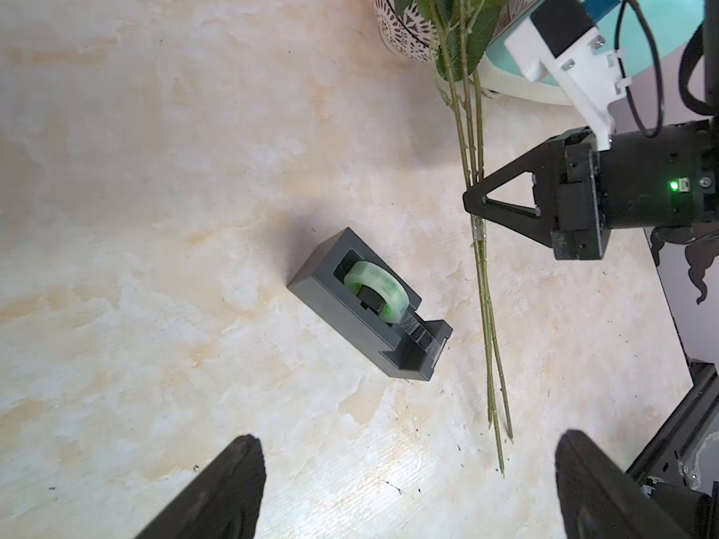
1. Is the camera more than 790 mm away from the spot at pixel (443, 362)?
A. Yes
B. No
B.
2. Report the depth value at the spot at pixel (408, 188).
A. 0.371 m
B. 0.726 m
A.
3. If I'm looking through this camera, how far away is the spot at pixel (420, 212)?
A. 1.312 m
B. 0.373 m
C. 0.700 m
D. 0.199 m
B.
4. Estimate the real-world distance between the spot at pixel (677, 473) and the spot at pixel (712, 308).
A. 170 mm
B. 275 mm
B.
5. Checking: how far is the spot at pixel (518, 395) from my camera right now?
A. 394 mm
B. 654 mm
A.
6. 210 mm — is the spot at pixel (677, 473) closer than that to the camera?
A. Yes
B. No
B.
